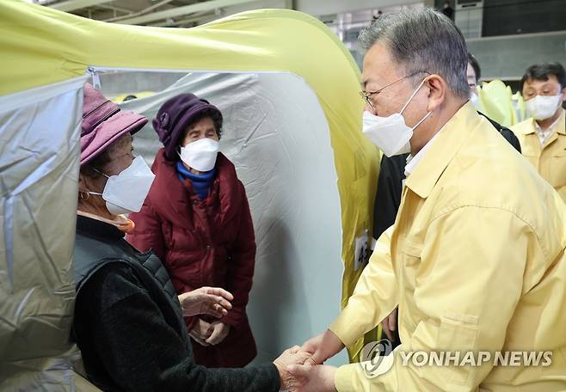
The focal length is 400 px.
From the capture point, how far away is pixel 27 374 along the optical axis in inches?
27.3

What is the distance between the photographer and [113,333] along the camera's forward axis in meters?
0.75

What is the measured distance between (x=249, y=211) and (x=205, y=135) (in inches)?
15.7

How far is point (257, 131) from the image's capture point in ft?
7.02

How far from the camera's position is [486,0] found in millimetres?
5305

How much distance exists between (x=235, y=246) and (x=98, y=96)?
98 centimetres

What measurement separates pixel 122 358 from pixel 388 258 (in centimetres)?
80

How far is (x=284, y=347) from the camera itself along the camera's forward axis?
2.26 m

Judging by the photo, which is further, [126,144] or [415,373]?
[126,144]

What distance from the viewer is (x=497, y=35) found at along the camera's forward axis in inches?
209

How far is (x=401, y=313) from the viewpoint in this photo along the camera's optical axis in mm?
981

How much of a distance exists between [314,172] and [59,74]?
137 centimetres

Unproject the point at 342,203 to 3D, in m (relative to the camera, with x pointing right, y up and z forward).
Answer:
(0.24, -0.03, 1.65)

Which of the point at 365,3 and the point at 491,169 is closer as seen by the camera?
the point at 491,169

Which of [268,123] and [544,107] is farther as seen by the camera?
[544,107]

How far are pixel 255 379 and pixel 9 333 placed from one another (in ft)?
1.82

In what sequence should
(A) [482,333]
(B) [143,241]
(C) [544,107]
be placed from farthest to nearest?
(C) [544,107] > (B) [143,241] > (A) [482,333]

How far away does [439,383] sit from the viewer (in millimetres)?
764

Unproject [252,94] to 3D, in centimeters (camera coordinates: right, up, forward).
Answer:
(-16, 52, 209)

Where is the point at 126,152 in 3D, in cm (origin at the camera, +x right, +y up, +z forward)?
(-37, 10, 97)

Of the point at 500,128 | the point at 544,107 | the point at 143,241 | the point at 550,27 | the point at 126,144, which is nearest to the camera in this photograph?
the point at 126,144

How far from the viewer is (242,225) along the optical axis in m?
1.75

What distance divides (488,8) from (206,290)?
571cm
